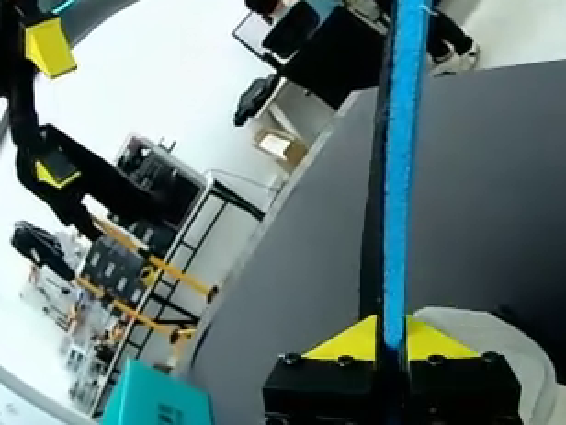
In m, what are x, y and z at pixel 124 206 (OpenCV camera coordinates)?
(-0.945, -0.010, 2.154)

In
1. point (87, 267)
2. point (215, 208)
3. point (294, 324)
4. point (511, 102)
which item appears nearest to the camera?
point (511, 102)

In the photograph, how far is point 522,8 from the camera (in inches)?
73.76

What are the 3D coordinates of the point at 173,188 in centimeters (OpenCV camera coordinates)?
(-76.5, -14.7, 262.0)

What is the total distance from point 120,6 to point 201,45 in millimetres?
2633

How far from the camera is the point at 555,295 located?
214mm

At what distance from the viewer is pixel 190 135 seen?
2978 millimetres

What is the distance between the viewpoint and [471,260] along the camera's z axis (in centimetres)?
30.6

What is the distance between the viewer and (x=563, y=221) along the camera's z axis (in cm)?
23.6

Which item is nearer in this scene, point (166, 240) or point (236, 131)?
point (166, 240)

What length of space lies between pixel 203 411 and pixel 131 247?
1733 millimetres

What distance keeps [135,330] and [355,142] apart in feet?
10.627

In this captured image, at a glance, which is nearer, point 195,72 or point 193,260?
point 195,72

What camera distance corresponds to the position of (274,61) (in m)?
2.726

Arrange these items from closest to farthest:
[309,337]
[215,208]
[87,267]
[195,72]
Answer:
[309,337] < [87,267] < [195,72] < [215,208]

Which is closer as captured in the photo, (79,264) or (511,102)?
(511,102)

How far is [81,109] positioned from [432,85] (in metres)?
2.972

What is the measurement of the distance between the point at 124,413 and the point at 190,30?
2.904m

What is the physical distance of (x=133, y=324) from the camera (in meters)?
2.686

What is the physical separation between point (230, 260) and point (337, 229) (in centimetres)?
283.7

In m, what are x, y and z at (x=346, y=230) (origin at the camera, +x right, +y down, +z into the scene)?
(0.088, 0.026, 0.538)

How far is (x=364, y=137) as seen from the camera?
26.42 inches

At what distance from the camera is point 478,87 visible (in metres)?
0.434
